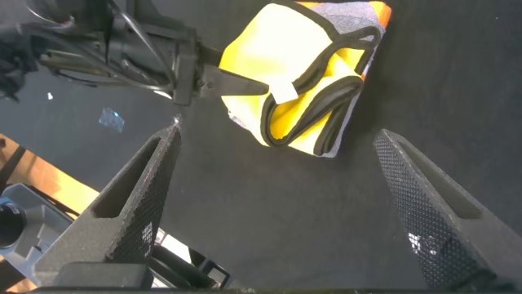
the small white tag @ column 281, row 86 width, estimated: 2.3 centimeters
